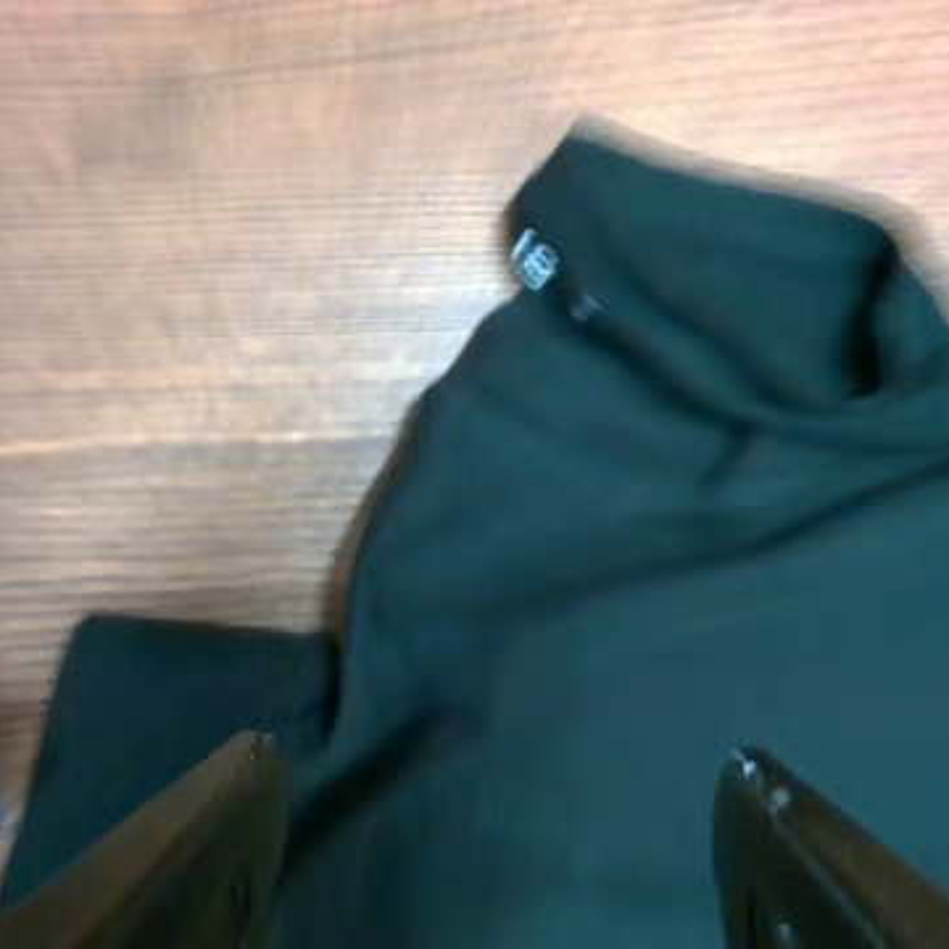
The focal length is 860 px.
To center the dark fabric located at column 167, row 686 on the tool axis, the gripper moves 3.7 inches left and 3.3 inches down.
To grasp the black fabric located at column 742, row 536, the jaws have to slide right.
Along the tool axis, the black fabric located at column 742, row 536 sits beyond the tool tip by 6.1 inches.
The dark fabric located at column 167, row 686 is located 6.7 inches from the end effector's fingertips.
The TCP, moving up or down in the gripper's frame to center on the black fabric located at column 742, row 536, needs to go 2.3 inches down.
